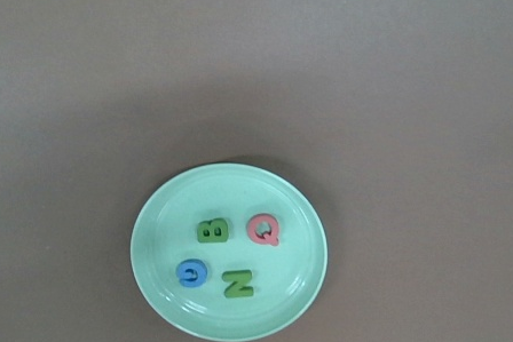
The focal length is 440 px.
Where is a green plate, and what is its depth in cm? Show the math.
Position in the image: (229, 246)
Opposite edges: (131, 252), (326, 252)
Apparent size = 326 − 131 = 195 px
Physical size ≈ 19.7 cm
Distance from the camera = focal length × physical size / apparent size = 440 × 19.7 / 195 = 44.5 cm
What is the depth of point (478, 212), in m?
0.473
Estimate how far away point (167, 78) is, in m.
0.414
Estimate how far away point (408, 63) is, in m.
0.419
